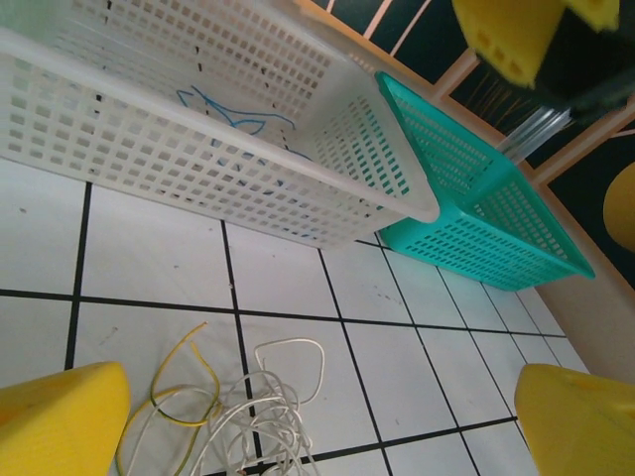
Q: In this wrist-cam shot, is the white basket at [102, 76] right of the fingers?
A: No
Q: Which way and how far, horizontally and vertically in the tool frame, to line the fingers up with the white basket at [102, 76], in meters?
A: 0.100m left, then 0.060m up
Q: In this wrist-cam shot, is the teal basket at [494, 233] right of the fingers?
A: Yes
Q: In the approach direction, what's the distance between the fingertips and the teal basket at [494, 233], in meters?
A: 0.312m
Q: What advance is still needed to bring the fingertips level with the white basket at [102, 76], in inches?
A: 4.9in
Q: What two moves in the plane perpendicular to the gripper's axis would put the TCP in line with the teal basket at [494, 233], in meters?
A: 0.189m right, then 0.108m down
